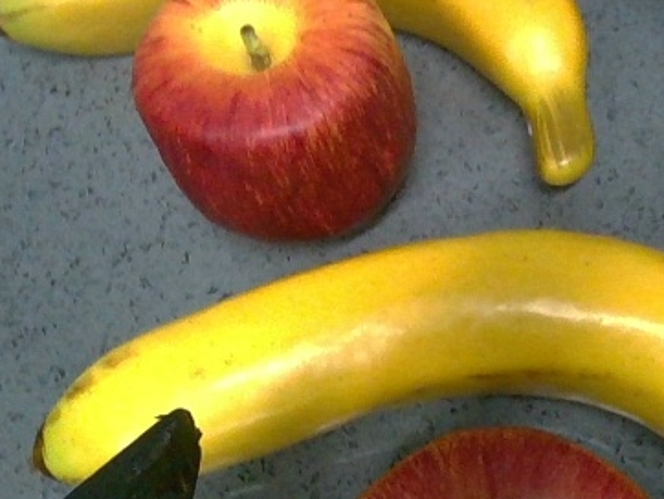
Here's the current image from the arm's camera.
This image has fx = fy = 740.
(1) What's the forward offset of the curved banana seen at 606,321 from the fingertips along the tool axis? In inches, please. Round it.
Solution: 2 in
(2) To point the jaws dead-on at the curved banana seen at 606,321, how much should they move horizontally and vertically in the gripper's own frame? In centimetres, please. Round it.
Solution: Right 3 cm, down 2 cm
